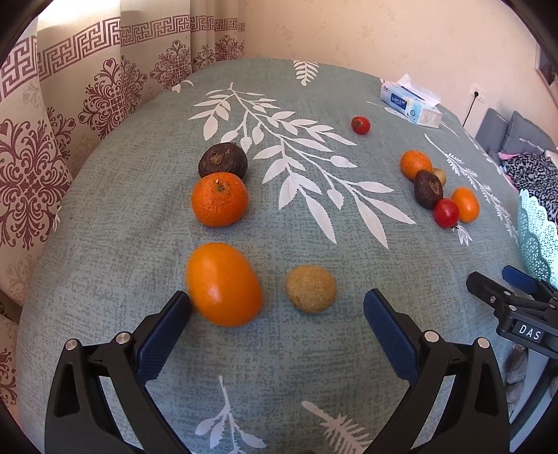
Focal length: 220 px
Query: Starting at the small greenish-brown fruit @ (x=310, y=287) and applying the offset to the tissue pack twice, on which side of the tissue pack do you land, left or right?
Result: Right
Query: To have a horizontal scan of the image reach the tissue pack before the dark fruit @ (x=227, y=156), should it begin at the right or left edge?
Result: Right
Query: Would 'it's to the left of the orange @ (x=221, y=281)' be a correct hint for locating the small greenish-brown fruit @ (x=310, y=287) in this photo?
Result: No
